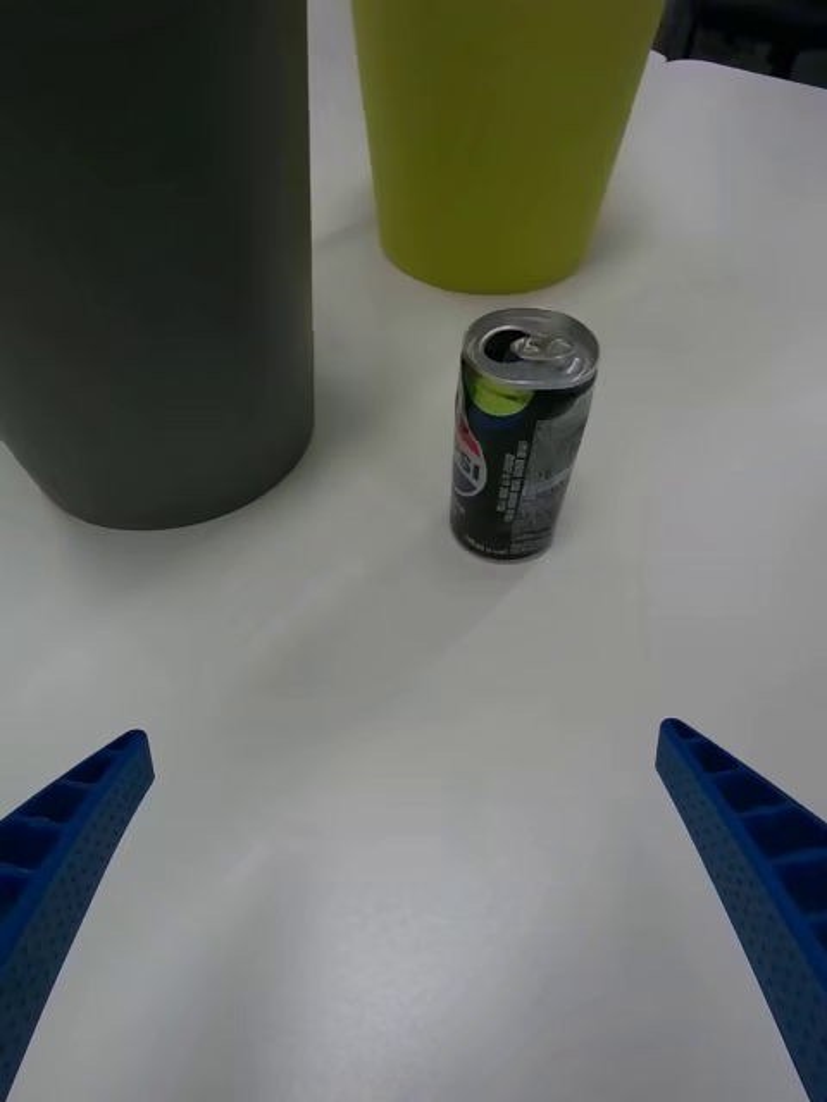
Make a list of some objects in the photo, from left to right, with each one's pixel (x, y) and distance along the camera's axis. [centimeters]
- dark gray bin: [155, 293], 23.5 cm
- yellow-green bin: [497, 126], 37.6 cm
- black soda can: [528, 376], 24.6 cm

